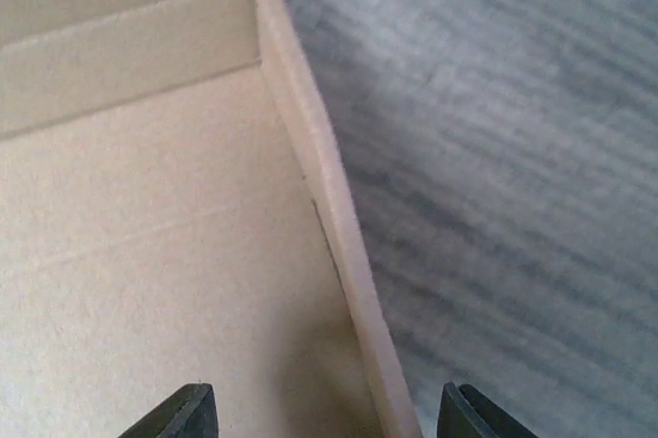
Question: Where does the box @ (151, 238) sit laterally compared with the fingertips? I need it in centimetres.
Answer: left: 5.3 centimetres

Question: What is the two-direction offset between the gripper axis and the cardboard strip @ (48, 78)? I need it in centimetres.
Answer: left: 7.8 centimetres, then up: 5.9 centimetres

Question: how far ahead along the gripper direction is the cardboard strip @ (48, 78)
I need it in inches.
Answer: 2.5 inches

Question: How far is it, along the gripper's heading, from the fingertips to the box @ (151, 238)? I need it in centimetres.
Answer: 5.5 centimetres

